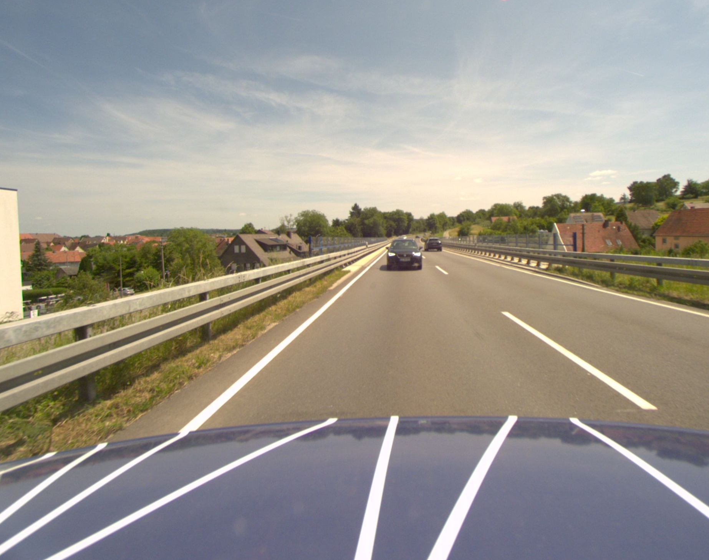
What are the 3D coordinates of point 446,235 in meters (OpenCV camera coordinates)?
(16.36, -7.72, 59.39)

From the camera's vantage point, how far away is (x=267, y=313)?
782 centimetres

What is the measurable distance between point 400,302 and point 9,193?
51.0 metres

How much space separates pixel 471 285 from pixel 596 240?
6591cm

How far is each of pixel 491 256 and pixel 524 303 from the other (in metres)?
17.6

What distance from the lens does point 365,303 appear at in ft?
30.0

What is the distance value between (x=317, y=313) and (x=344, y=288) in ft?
12.7

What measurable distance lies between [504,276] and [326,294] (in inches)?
313

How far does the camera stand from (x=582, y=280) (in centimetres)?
1116

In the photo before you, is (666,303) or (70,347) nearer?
(70,347)

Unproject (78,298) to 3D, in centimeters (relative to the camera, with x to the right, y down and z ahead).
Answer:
(-2339, 137, 3363)

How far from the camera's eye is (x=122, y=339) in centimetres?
463

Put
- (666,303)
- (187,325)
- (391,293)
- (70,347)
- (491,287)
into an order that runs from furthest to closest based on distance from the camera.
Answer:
1. (491,287)
2. (391,293)
3. (666,303)
4. (187,325)
5. (70,347)

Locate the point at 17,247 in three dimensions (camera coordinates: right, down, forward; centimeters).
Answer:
(-3645, -384, 4288)

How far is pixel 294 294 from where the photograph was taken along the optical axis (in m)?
9.61

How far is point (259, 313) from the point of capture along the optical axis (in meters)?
7.51

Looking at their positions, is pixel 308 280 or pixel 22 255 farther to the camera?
pixel 22 255

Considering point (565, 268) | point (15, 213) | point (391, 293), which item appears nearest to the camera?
point (391, 293)

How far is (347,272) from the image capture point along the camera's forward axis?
52.0 ft

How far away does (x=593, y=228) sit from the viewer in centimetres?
6334

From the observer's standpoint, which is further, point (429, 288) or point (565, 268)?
point (565, 268)

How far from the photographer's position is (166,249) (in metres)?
84.3

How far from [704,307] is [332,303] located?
8.53 m
